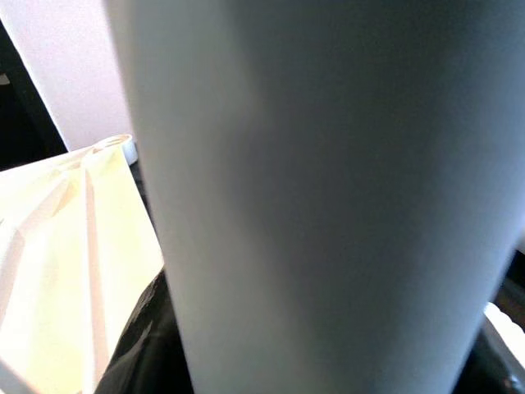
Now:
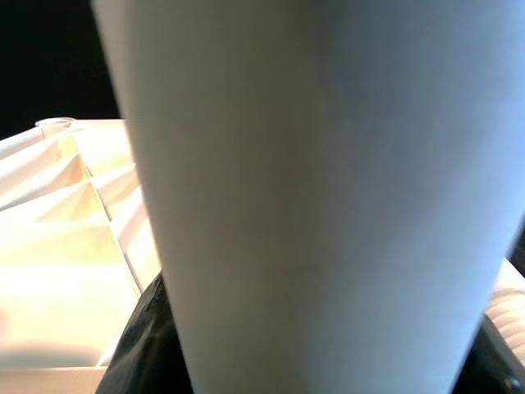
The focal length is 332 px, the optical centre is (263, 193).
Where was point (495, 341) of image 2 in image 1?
on the gripper
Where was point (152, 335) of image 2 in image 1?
on the gripper
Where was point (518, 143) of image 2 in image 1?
out of view
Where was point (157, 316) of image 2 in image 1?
on the gripper
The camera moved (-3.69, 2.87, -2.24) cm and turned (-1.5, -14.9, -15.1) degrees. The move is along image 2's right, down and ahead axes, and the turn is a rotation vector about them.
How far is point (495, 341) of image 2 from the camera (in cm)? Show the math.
Same point in image 1: it moves with the camera, so can't triangulate
Depth by eye ≈ 6.4 cm
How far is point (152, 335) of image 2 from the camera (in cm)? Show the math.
Same point in image 1: it moves with the camera, so can't triangulate
Depth by eye ≈ 6.2 cm
